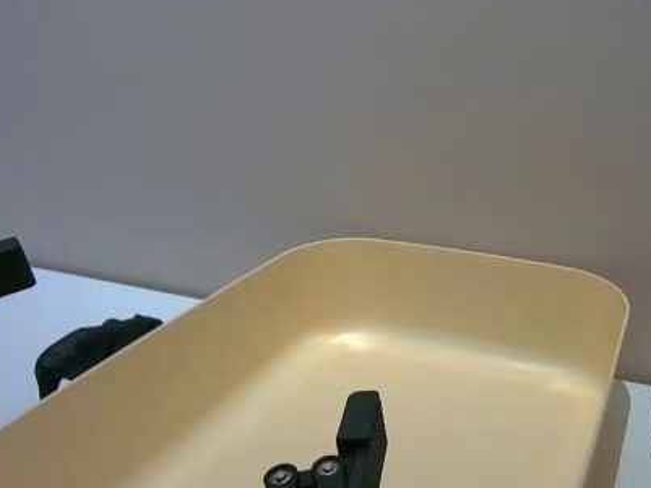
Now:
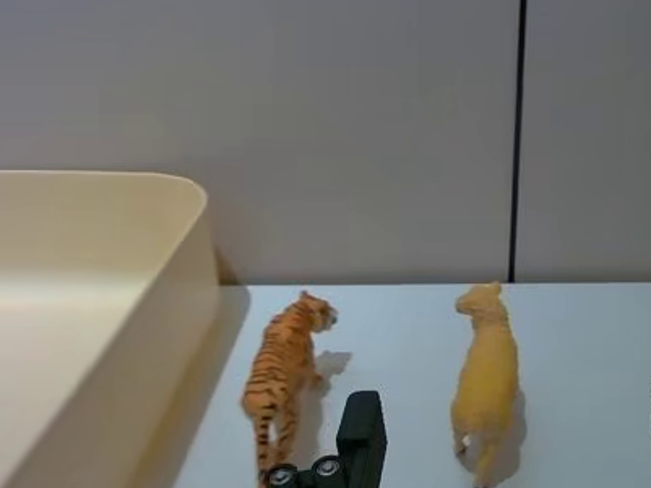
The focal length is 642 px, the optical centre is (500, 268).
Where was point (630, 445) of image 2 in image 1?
out of view
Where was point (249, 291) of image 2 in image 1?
[627, 387]
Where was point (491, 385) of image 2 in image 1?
out of view
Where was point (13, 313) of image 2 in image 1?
[429, 370]
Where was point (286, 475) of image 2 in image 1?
on the gripper
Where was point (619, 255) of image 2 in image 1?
out of view
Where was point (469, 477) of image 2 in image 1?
out of view
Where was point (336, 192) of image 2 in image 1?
out of view
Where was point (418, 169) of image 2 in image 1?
out of view
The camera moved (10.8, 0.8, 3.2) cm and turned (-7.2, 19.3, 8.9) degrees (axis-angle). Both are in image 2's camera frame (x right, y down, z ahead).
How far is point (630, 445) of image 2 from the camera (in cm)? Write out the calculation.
Same point in image 1: out of view, so can't triangulate
Estimated depth ~ 32.7 cm
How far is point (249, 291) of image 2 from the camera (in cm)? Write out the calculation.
Same point in image 1: (627, 387)
Lens distortion: small
With the camera's turn undone = (627, 387) rotated by (7.2, -19.3, -8.9) degrees = (419, 300)
Disparity in x = 419 - 249 = 170 px
Pixels from centre = 419 - 500 = -81 px
Depth = (focal length * move right - pixels from centre * move ahead) / disparity = (642 * 10.8 - (-81) * 3.2) / 170 = (6933.6 - (-259.2)) / 170 = 7192.8 / 170 = 42.3 cm
